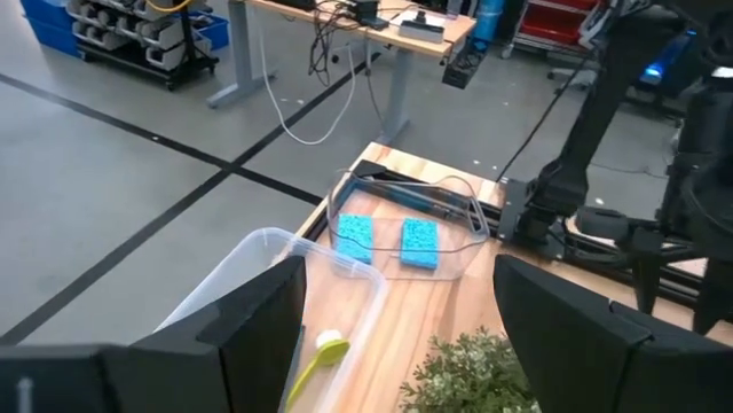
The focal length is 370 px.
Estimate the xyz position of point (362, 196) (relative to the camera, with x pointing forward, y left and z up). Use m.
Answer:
(0.771, 0.014, 0.027)

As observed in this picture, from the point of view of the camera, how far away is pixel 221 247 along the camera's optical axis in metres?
1.676

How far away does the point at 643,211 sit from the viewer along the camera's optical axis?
2.303 meters

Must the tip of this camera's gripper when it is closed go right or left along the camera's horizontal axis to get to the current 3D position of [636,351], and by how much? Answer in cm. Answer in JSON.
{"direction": "right", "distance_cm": 3.2}

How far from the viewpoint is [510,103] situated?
10.496ft

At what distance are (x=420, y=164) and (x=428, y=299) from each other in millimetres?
372

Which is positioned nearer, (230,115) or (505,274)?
(505,274)

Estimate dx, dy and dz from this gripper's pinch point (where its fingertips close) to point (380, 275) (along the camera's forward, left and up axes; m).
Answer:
(0.327, -0.003, -0.058)

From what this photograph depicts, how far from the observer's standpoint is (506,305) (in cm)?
9.9

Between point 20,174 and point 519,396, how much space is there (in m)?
2.475

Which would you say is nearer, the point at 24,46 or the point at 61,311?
the point at 61,311

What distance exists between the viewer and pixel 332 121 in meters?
2.630

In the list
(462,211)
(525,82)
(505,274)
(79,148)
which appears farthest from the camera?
(525,82)

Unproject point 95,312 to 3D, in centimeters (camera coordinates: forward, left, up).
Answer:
(137.2, 102.4, -38.3)

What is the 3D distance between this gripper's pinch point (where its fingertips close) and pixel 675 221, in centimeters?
32.3

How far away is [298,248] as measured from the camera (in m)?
0.472

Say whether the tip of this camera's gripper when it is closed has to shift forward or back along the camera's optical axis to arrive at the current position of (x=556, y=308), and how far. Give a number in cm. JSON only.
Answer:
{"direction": "back", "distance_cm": 3.2}

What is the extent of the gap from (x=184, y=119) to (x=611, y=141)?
318.3 cm

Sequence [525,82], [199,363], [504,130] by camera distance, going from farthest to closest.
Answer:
[525,82], [504,130], [199,363]

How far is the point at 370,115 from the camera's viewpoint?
2.767 m

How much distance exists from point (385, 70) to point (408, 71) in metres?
1.222

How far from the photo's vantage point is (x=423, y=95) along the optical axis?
310.0 centimetres

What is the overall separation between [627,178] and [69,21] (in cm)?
414.0

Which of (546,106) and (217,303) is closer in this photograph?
(217,303)

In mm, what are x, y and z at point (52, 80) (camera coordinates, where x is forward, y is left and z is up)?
(2554, 2209, 898)

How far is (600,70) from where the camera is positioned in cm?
53.3

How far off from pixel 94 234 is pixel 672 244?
78.41 inches
